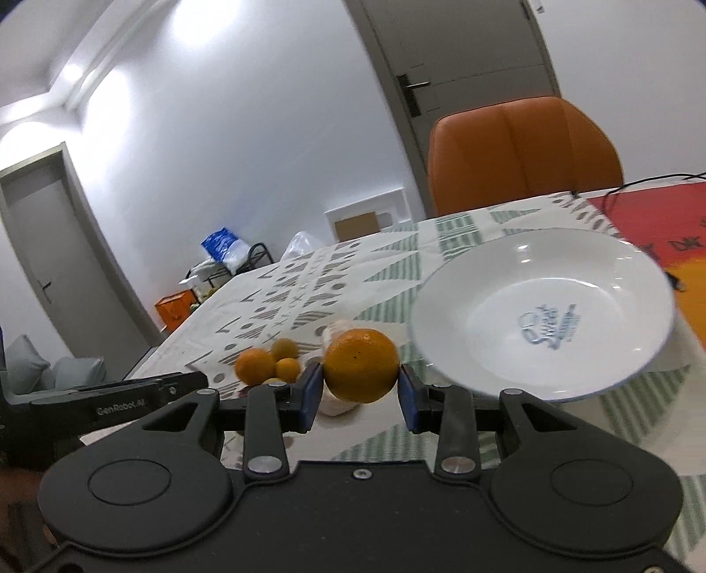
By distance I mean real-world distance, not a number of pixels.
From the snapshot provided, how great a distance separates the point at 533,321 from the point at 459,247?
170 millimetres

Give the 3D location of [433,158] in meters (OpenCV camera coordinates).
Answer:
(0.154, -0.290, 0.667)

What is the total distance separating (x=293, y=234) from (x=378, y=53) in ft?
3.783

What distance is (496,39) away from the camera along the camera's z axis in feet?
3.772

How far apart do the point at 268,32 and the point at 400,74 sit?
779mm

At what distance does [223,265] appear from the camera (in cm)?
199.9

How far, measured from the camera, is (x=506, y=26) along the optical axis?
1.097 metres

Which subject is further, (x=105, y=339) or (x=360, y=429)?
(x=105, y=339)

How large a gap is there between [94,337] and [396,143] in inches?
101.38

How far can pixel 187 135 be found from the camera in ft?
5.616

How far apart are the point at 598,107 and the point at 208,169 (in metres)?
2.123

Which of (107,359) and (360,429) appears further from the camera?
(107,359)

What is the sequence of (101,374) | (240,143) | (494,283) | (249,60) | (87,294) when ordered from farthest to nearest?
(87,294) > (240,143) > (249,60) > (101,374) > (494,283)

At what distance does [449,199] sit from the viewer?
65.4 centimetres

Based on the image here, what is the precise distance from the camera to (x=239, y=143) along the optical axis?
1701 mm

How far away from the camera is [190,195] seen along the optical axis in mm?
1932

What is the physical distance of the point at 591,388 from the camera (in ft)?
0.445

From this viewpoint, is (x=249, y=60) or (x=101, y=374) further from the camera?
(x=249, y=60)

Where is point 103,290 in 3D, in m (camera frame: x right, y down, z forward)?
(-2.159, -0.009, 2.117)

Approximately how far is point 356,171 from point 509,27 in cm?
115.1

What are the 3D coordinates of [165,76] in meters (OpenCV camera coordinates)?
(-1.280, -1.396, 1.508)

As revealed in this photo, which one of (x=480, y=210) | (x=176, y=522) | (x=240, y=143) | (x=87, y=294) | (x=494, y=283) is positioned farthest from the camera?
(x=87, y=294)

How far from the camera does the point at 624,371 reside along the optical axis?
5.36 inches
